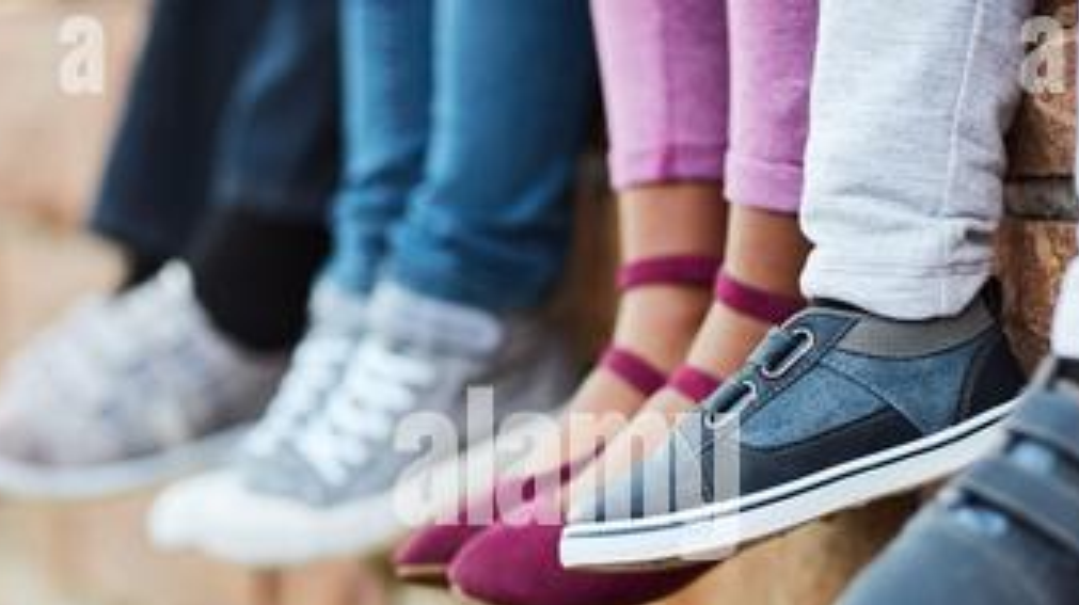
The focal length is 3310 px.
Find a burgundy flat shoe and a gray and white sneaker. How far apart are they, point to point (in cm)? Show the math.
Burgundy flat shoe: at (520, 491), depth: about 135.3 cm
Gray and white sneaker: at (389, 433), depth: about 147.9 cm
Offset in the image plane: about 6.6 cm
Depth offset = 147.9 - 135.3 = 12.6 cm
Distance = sqrt(offset in the image plane^2 + depth offset^2) = sqrt(6.6^2 + 12.6^2) = 14.2 cm
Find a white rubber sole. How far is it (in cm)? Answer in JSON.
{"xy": [779, 504], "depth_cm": 119.4}
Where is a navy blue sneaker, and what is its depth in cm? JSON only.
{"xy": [808, 436], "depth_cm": 119.4}
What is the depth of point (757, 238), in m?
1.257
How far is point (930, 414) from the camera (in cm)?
120.2
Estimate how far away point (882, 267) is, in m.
1.182
